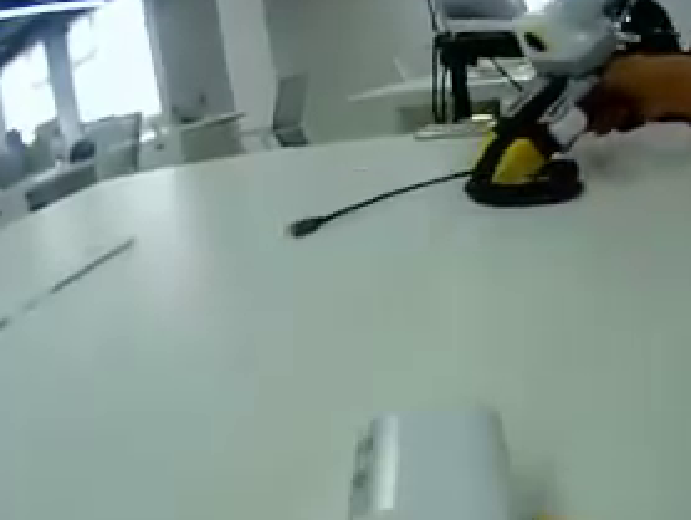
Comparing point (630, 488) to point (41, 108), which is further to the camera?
point (41, 108)

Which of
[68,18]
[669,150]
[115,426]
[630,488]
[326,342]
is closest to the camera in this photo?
[630,488]

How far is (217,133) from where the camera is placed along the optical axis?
3.715 metres

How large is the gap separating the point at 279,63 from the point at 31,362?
217.32 inches

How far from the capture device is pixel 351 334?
239mm

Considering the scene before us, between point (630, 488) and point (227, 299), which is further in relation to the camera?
point (227, 299)

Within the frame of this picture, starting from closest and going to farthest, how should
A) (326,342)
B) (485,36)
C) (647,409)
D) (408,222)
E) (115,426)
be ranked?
(647,409) < (115,426) < (326,342) < (408,222) < (485,36)

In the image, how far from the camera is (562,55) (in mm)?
380

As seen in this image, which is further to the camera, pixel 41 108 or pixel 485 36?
pixel 41 108

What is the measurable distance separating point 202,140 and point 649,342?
370.3cm

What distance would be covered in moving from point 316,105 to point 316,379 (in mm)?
5357

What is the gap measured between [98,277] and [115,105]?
239.90 inches

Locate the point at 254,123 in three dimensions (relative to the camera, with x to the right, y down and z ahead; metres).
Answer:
(-0.786, -1.151, 4.305)

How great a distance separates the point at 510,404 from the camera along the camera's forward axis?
0.553ft

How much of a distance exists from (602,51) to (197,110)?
4029mm

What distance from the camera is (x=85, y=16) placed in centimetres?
546.1

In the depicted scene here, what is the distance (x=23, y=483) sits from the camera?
17.3 centimetres

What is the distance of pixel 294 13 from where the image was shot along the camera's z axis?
507.8 cm

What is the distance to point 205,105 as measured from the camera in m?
4.000

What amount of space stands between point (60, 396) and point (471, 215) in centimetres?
29.1

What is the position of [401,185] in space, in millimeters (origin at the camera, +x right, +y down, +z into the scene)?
(52, -71, 496)

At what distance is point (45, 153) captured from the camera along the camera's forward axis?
3.507 m

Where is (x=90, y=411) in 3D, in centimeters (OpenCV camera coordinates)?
(-12.2, 6.8, 21.8)
